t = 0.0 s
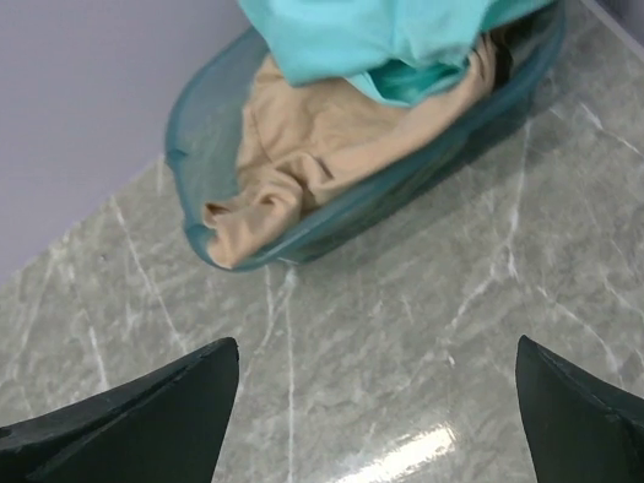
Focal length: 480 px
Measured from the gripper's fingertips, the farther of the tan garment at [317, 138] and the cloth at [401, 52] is the tan garment.
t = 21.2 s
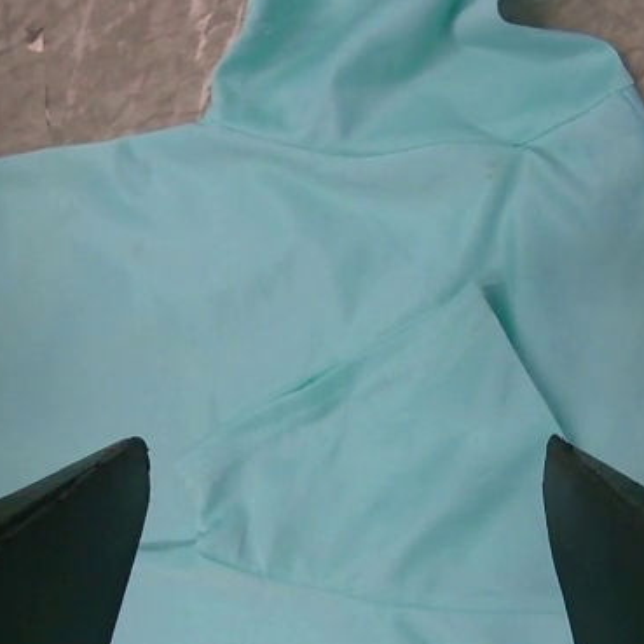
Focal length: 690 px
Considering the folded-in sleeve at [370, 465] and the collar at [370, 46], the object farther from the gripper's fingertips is the collar.
